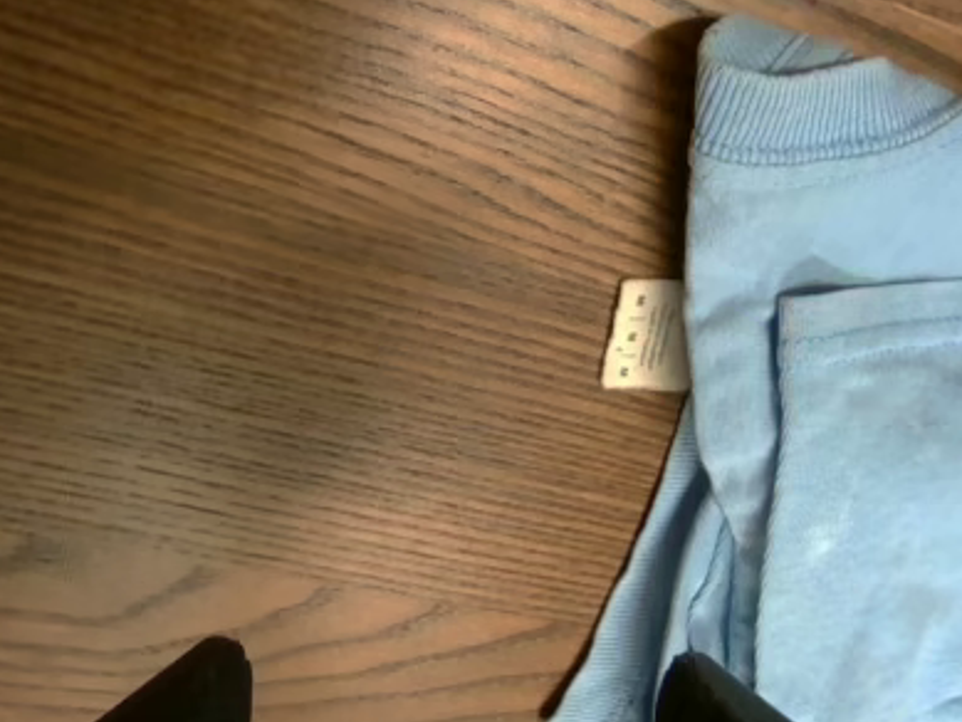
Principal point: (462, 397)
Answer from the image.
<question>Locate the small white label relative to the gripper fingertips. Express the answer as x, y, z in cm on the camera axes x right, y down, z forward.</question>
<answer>4.4, -4.5, 9.1</answer>
